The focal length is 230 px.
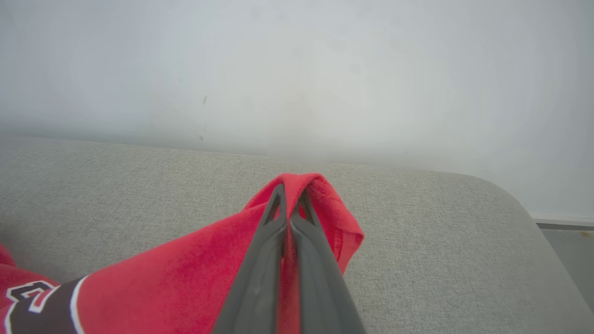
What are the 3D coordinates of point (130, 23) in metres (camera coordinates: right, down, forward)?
(-0.244, -0.233, 0.315)

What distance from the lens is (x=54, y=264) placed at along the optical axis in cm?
19.7

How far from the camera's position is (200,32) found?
0.323 metres

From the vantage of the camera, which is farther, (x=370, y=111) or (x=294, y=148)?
(x=294, y=148)

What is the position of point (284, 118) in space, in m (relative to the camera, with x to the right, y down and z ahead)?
(-0.024, -0.121, 0.423)

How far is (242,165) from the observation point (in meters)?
0.300

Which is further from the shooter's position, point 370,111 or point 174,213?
point 370,111

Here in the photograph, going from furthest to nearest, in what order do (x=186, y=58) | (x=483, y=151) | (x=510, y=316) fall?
(x=483, y=151) → (x=186, y=58) → (x=510, y=316)

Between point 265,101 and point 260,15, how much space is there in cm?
12.8

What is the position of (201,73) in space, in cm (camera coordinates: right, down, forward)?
(-15.9, -18.1, 36.8)

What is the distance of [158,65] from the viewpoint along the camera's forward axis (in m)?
0.360

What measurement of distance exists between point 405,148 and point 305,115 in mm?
213

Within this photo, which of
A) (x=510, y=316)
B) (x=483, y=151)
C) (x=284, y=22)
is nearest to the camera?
(x=510, y=316)

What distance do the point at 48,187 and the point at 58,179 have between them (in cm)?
1.5

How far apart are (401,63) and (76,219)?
1.511ft

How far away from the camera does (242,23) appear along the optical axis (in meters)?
0.312

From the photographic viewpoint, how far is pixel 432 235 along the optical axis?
9.65 inches

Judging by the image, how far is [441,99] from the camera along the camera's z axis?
373mm

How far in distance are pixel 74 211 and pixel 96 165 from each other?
7.4 centimetres

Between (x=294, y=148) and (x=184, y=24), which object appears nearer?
(x=184, y=24)

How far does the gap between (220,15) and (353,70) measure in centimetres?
20.6

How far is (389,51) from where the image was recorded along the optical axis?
327 mm

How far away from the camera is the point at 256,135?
1.486 ft
